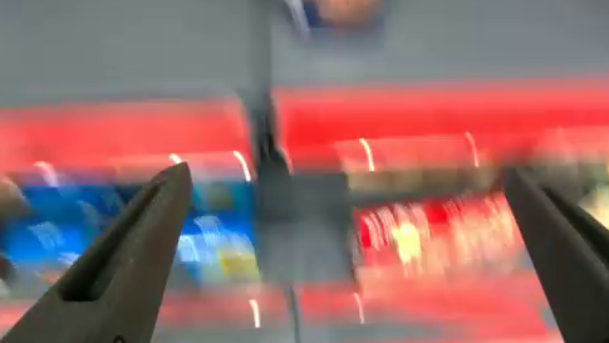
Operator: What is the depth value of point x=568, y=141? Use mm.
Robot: 263
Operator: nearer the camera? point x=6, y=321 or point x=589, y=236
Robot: point x=589, y=236
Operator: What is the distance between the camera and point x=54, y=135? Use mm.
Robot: 250
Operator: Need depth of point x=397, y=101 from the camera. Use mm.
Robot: 255
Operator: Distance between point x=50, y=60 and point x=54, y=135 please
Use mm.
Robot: 52
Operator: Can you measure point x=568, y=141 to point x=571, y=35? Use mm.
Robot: 73
